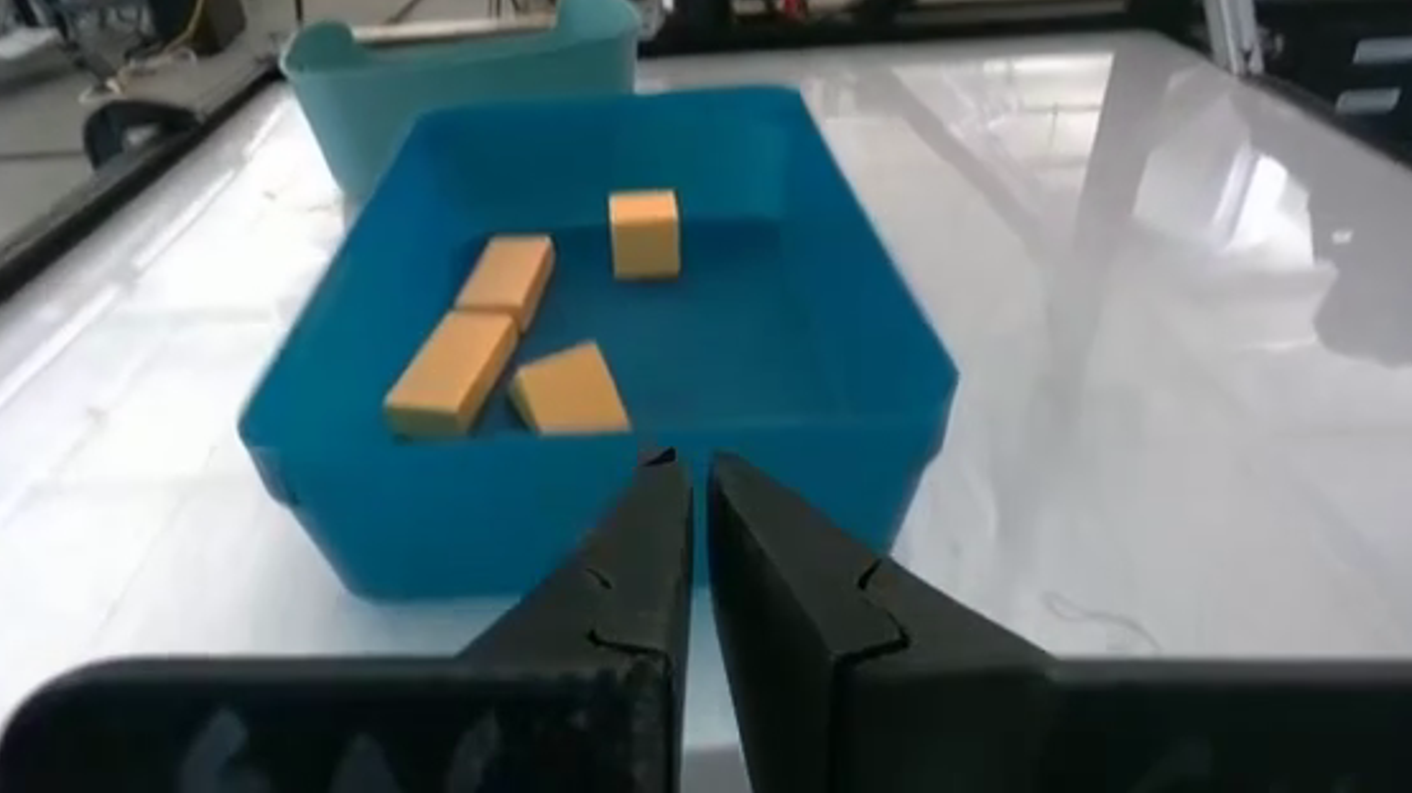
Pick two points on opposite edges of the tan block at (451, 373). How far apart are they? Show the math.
Physical size ≈ 3.3 cm
Edge pixels: (419, 355), (488, 394)
Size in pixels = √((488 - 419)² + (394 - 355)²) = 79 px
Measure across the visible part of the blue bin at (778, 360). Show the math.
Physical size ≈ 19.5 cm
Edge pixels: (264, 380), (911, 295)
Size in pixels = √((911 - 264)² + (380 - 295)²) = 653 px
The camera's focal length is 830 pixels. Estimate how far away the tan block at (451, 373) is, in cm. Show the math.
Distance from the camera = focal length × physical size / size in pixels = 830 × 3.3 / 79 = 34.7 cm
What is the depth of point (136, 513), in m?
0.30
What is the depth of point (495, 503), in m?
0.23
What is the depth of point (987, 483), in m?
0.28
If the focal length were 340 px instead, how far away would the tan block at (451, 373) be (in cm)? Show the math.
Distance from the camera = focal length × physical size / size in pixels = 340 × 3.3 / 79 = 14.2 cm
